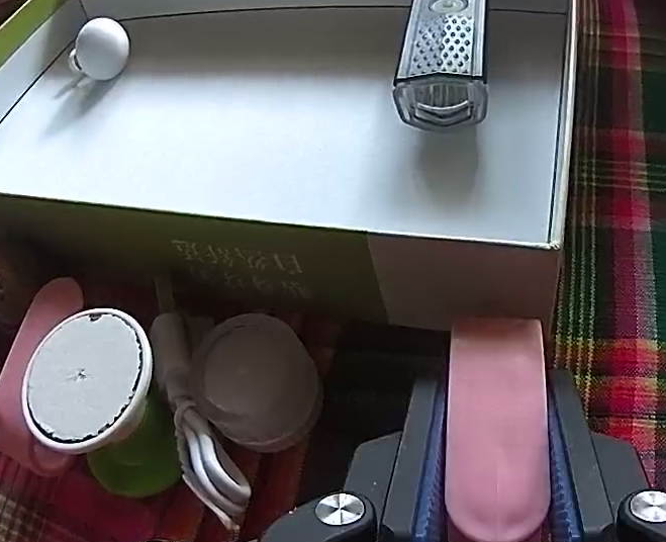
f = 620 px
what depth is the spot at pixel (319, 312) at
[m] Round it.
The camera is 0.15 m from the spot at pixel (319, 312).

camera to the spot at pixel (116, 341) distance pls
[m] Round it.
About 0.13 m.

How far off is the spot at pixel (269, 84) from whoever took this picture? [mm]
The camera is 220 mm from the spot at pixel (269, 84).

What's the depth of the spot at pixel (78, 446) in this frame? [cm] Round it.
Looks like 11 cm.

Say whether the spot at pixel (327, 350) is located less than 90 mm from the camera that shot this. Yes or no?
No.

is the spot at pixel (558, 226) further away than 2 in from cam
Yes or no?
Yes.

